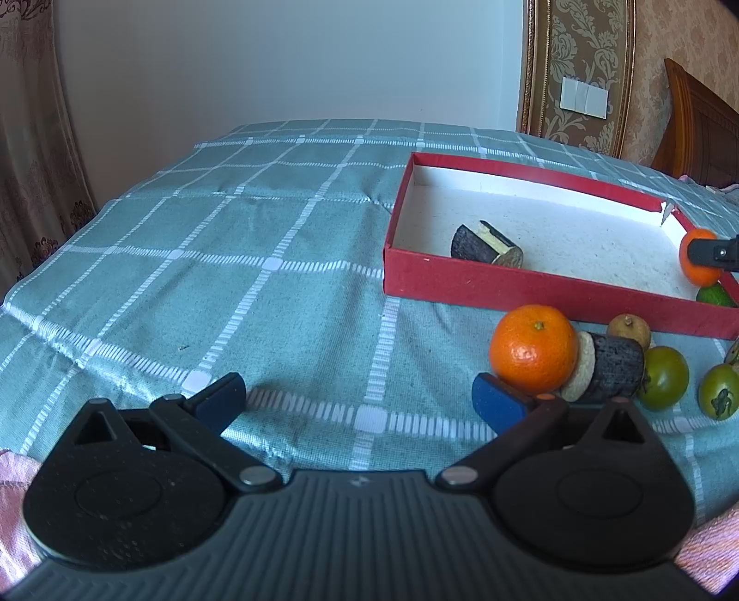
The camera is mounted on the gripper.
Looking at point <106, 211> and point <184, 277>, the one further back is point <106, 211>.
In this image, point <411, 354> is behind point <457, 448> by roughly 42 mm.
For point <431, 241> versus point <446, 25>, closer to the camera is point <431, 241>.
